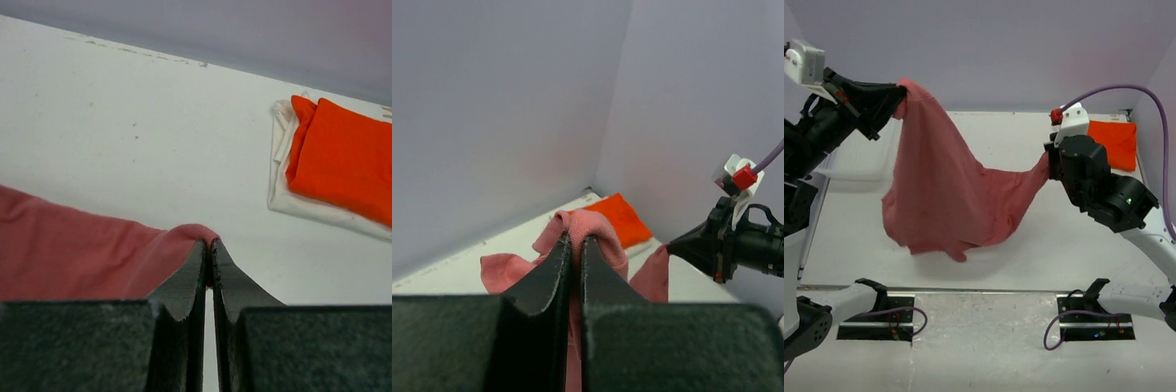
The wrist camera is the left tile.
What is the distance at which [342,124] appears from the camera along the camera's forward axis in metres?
0.56

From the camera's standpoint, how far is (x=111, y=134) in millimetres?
579

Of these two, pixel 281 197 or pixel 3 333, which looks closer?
pixel 3 333

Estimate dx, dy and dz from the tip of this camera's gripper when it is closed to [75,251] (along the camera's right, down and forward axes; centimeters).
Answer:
(-16.1, 5.1, 26.9)

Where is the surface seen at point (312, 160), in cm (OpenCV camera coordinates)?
(19.4, -5.9, 52.6)

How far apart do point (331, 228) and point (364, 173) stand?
0.356 feet

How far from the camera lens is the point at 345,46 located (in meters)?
0.59

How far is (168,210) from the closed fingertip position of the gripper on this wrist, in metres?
0.39

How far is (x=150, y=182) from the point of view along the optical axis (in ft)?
1.80

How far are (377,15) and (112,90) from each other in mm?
486

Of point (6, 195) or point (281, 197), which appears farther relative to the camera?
point (281, 197)

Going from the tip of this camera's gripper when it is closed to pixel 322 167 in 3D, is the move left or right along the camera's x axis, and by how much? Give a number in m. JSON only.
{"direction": "right", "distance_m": 0.202}

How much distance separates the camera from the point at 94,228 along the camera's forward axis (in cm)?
42.6

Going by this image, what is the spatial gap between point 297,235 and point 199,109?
0.30 m

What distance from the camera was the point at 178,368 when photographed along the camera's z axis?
0.173 ft

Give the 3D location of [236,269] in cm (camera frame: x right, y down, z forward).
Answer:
(1.3, 2.4, 10.5)

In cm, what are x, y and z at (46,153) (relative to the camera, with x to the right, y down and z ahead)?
(-25.1, -7.2, 55.5)

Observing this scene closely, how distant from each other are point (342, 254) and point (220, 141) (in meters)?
0.29

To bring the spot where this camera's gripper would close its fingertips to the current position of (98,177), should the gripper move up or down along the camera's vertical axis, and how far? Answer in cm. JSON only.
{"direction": "up", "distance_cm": 5.2}

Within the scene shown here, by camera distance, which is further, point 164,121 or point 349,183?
point 164,121

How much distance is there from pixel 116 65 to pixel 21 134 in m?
0.22

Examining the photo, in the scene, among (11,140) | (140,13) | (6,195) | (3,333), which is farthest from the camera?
(140,13)

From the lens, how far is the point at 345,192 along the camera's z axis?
1.660ft

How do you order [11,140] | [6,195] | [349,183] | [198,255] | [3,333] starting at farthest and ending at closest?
1. [11,140]
2. [349,183]
3. [6,195]
4. [198,255]
5. [3,333]

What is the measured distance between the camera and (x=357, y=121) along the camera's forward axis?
0.56 meters

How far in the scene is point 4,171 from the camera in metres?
0.54

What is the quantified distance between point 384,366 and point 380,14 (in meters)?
0.66
